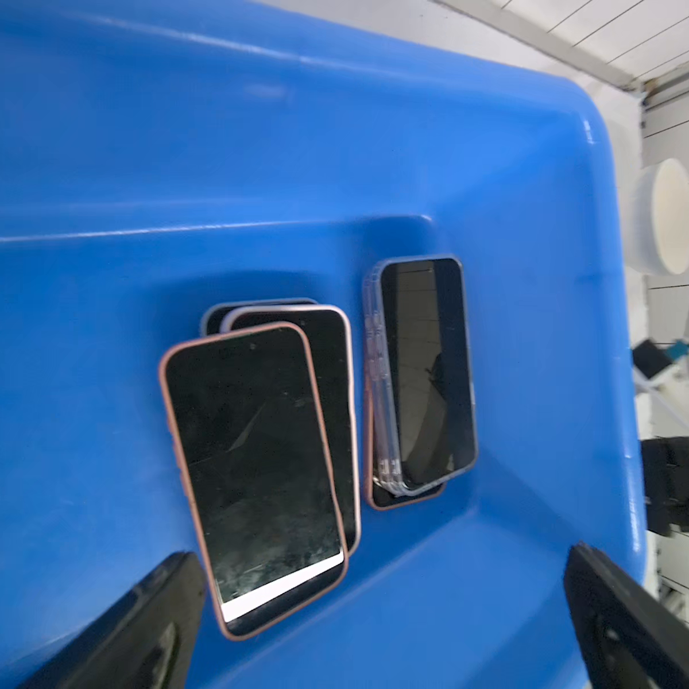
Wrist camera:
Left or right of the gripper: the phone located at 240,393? Left
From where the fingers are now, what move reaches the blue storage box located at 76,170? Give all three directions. 4.2 in to the left; 3.0 in up; 3.6 in forward
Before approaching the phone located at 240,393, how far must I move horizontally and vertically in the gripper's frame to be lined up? 2.5 in to the left; 0.9 in down
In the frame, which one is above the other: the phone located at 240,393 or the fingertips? The phone located at 240,393
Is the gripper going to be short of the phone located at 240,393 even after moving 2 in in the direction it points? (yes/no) Yes
